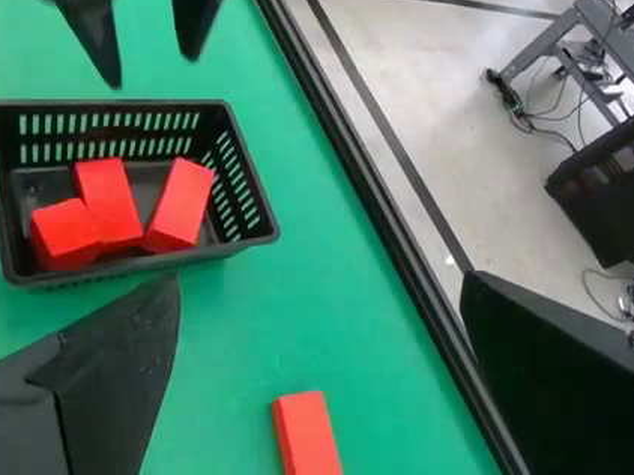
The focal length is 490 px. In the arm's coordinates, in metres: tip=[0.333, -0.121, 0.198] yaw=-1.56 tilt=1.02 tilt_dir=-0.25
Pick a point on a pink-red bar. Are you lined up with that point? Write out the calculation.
Pink-red bar: at (304, 435)
Spot straight below the gripper: (149, 436)
Gap right in the picture ≈ 0.083 m
Gap up in the picture ≈ 0.004 m
Picture right, in the arm's axes = (cos(yaw), sin(yaw)) = (cos(-1.56), sin(-1.56)) = (0.011, -1.000)
Picture up, in the arm's axes = (-sin(yaw), cos(yaw)) = (1.000, 0.011)
Move = gap right × picture right + gap up × picture up = 0.083 × (0.011, -1.000) + 0.004 × (1.000, 0.011) = (0.005, -0.083) m
Goal = tip + move = (0.333, -0.121) + (0.005, -0.083) = (0.338, -0.204) m
Length of the move = √(0.005² + (-0.083)²) = 0.083 m
Lined up (within 0.02 m)? 0.083 ≥ 0.02, so no
